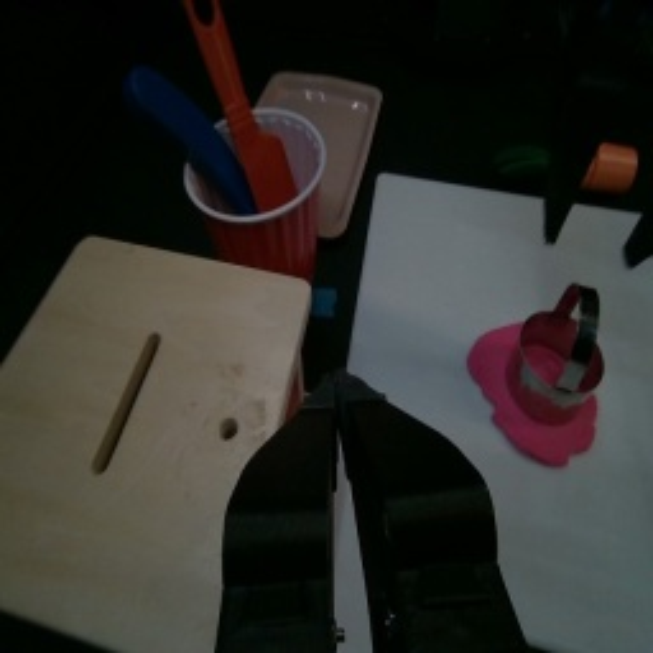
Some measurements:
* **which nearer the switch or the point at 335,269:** not visible
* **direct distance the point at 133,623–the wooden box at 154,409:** 6.4 cm
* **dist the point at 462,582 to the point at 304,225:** 20.8 cm
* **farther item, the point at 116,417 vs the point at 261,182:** the point at 261,182
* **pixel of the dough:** 524,422
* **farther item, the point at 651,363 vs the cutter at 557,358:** the point at 651,363
